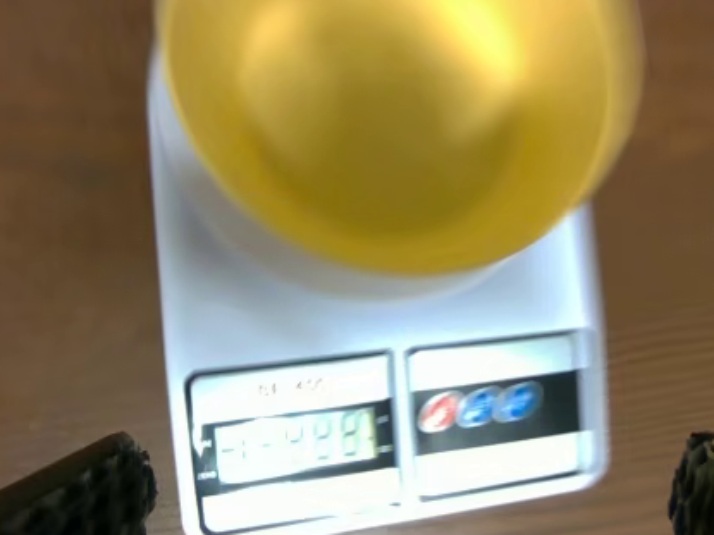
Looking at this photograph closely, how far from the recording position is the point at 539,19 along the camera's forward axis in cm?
16.6

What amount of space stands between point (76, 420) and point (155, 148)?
0.10 meters

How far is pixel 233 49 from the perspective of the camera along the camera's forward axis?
15.7 centimetres

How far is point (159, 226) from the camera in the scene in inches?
7.47

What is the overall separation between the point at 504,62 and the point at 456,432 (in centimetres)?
12.8

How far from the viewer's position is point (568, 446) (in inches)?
7.90

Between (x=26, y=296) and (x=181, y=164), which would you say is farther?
(x=26, y=296)

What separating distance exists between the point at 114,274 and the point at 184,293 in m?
0.04

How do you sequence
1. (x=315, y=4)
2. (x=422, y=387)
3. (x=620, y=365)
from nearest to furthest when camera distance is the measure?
(x=315, y=4) < (x=422, y=387) < (x=620, y=365)

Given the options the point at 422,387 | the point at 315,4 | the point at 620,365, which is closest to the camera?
the point at 315,4

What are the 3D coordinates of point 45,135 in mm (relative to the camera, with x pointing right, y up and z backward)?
(-109, 47, -211)

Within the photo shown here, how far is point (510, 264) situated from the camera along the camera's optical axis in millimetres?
199

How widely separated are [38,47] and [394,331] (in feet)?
0.54

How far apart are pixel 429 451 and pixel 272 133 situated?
119mm

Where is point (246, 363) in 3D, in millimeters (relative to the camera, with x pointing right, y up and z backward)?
(-35, -32, -188)

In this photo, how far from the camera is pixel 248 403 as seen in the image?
0.616 ft

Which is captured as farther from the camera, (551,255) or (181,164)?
(551,255)

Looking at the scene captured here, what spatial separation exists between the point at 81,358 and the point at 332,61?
0.13 m

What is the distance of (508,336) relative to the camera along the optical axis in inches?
7.79

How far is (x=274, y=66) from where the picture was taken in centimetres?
17.0

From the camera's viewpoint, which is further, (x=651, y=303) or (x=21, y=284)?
(x=651, y=303)

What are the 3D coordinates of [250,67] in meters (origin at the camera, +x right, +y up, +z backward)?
(-0.030, 0.057, -0.164)

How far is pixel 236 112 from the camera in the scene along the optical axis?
0.524ft
